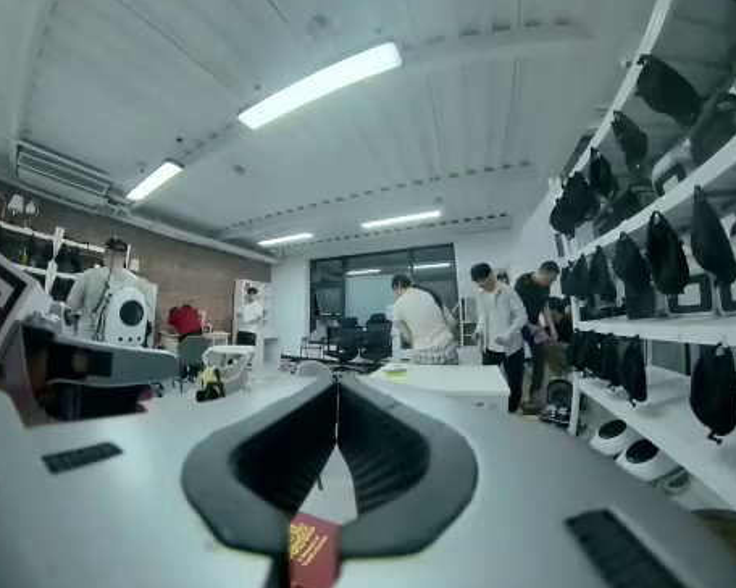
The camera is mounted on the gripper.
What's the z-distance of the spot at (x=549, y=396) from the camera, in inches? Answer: About 86.3 inches.
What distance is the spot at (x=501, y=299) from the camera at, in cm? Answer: About 223.0 centimeters.
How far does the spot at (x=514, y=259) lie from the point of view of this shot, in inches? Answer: About 163.4 inches.
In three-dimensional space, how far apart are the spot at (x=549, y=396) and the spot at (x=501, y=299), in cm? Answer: About 117.3 centimeters.
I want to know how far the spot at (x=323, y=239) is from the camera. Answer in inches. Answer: About 200.9 inches.
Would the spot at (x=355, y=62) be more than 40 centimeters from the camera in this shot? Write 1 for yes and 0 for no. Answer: 1
